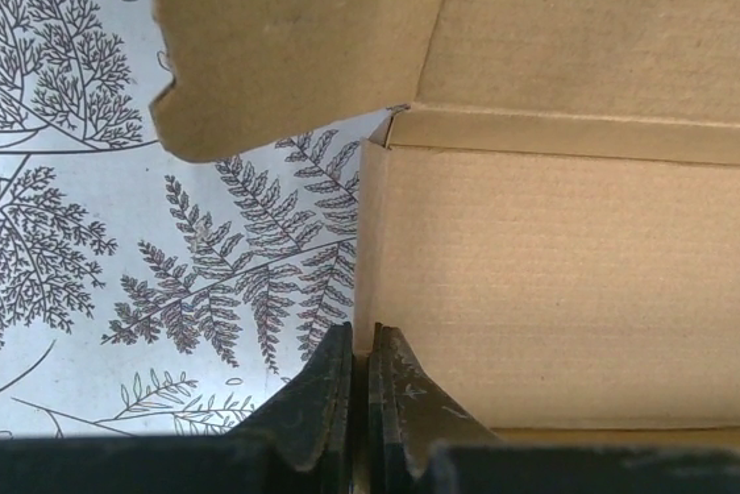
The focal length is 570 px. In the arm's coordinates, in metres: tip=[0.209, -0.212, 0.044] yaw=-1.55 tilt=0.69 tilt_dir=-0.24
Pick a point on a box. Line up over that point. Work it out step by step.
Box: pixel (644, 268)
Spot straight below the gripper: (348, 304)
Error right in the picture ≈ 0.089 m
Error up in the picture ≈ 0.013 m
Picture right, in the arm's axes = (cos(yaw), sin(yaw)) = (cos(-1.55), sin(-1.55)) = (0.021, -1.000)
Picture up, in the arm's axes = (-sin(yaw), cos(yaw)) = (1.000, 0.021)
Move = error right · picture right + error up · picture up = 0.089 · (0.021, -1.000) + 0.013 · (1.000, 0.021) = (0.015, -0.089) m
Target = tip + move = (0.209, -0.212) + (0.015, -0.089) = (0.224, -0.301) m
Length of the move = √(0.015² + (-0.089)²) = 0.090 m
Already lined up (within 0.02 m)? 0.090 ≥ 0.02, so no
